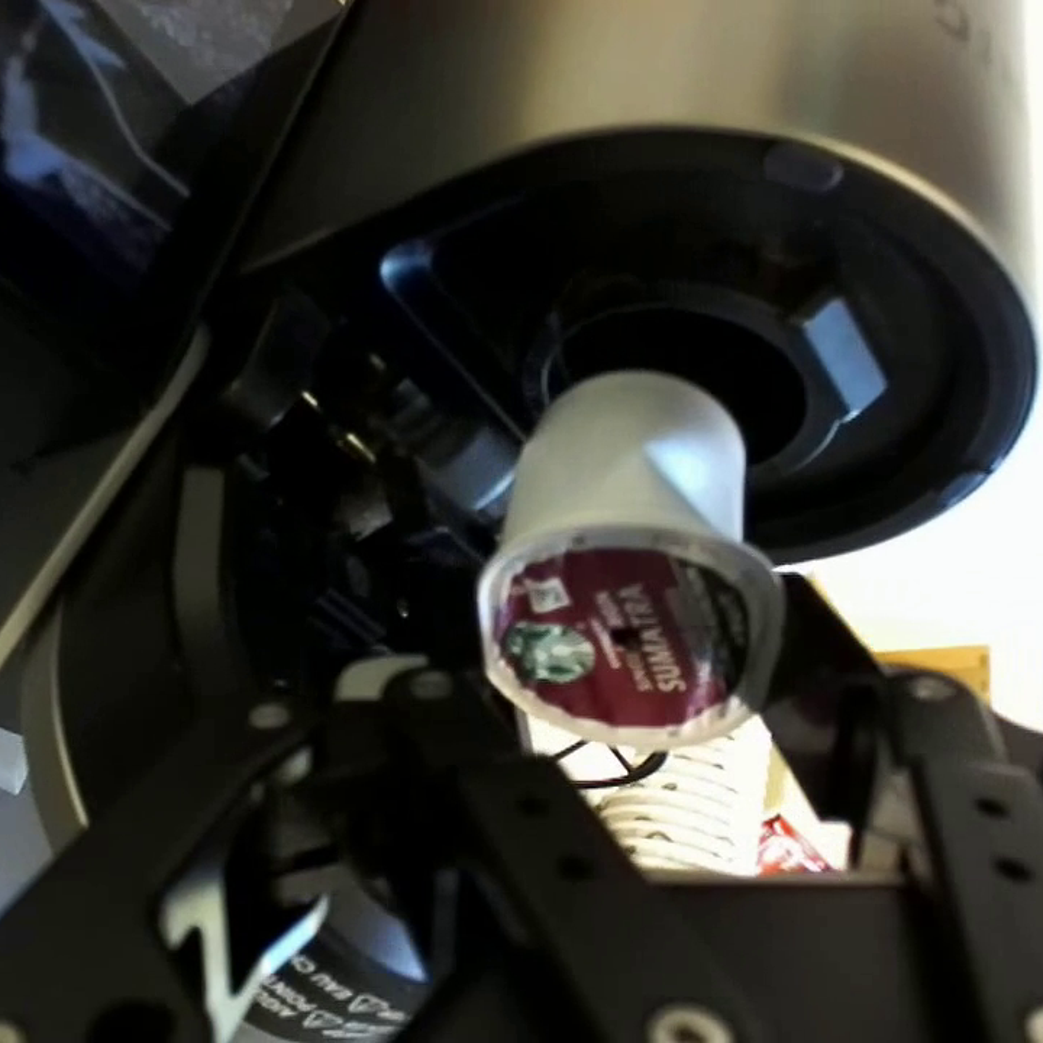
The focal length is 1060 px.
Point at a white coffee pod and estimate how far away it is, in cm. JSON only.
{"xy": [620, 639], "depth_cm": 16.2}
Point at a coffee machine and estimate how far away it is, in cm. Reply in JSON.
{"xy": [685, 65], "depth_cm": 15.5}
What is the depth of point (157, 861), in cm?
9.4
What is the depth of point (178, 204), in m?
0.195
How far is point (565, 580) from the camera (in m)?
0.160
